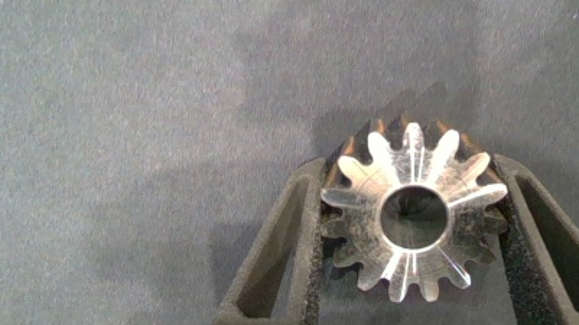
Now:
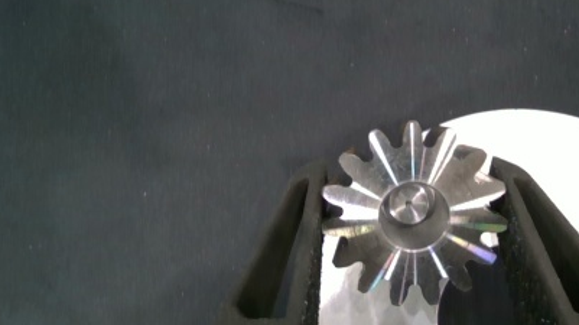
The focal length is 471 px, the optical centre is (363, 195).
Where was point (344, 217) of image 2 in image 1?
moved
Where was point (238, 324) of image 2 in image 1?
on the gripper
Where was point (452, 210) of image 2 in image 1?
moved
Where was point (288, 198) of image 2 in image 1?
on the gripper
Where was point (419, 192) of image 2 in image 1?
moved
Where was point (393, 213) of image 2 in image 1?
moved
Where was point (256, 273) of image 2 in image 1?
on the gripper
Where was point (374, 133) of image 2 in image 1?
moved
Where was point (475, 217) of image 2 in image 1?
moved
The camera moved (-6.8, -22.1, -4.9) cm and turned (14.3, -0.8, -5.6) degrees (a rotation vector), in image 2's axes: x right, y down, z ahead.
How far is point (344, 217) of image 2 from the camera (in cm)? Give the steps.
Same point in image 1: it moved, so can't triangulate
Depth ≈ 10.7 cm
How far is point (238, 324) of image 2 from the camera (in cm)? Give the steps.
Same point in image 1: it moves with the camera, so can't triangulate
Depth ≈ 7.5 cm
